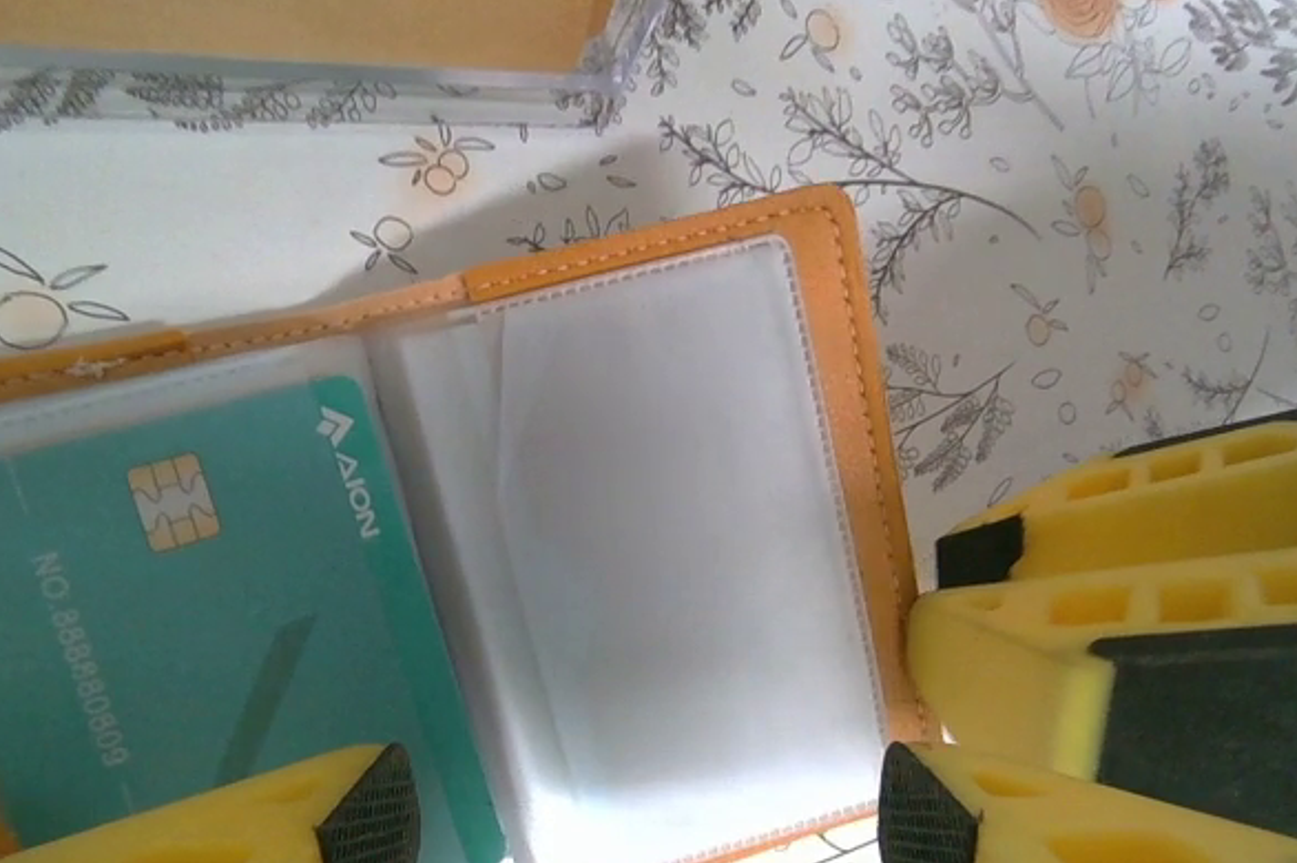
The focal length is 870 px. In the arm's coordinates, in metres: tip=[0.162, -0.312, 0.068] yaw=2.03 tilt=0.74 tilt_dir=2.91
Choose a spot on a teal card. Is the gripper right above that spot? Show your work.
Teal card: pixel (162, 649)
Spot straight below the gripper: (516, 726)
Error right in the picture: about -0.047 m
Error up in the picture: about 0.014 m
Picture right, in the arm's axes = (cos(yaw), sin(yaw)) = (cos(2.03), sin(2.03)) = (-0.443, 0.896)
Picture up, in the arm's axes = (-sin(yaw), cos(yaw)) = (-0.896, -0.443)
Move = error right * picture right + error up * picture up = -0.047 * (-0.443, 0.896) + 0.014 * (-0.896, -0.443) = (0.008, -0.048) m
Goal = tip + move = (0.162, -0.312) + (0.008, -0.048) = (0.170, -0.360) m
Length of the move = sqrt(0.008^2 + (-0.048)^2) = 0.049 m
Lined up (within 0.02 m)? 0.049 >= 0.02, so no
